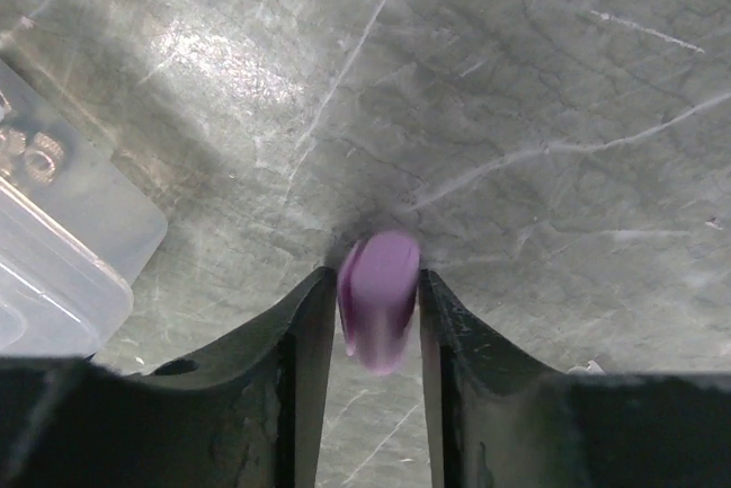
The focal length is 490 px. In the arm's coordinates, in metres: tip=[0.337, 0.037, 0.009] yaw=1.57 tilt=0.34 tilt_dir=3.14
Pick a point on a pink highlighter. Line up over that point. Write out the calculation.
Pink highlighter: at (380, 267)
Going straight down, the gripper lands at: (377, 277)
Error right in the image ≈ 0.001 m
Error up in the image ≈ 0.014 m
Image right, in the arm's axes = (cos(yaw), sin(yaw)) = (cos(1.57), sin(1.57)) = (0.001, 1.000)
Image up, in the arm's axes = (-sin(yaw), cos(yaw)) = (-1.000, 0.001)
Move = error right × image right + error up × image up = 0.001 × (0.001, 1.000) + 0.014 × (-1.000, 0.001) = (-0.014, 0.001) m
Goal = tip + move = (0.337, 0.037) + (-0.014, 0.001) = (0.323, 0.038) m
Distance to move = √((-0.014)² + 0.001²) = 0.014 m
Already lined up (within 0.02 m)? 0.014 < 0.02, so yes
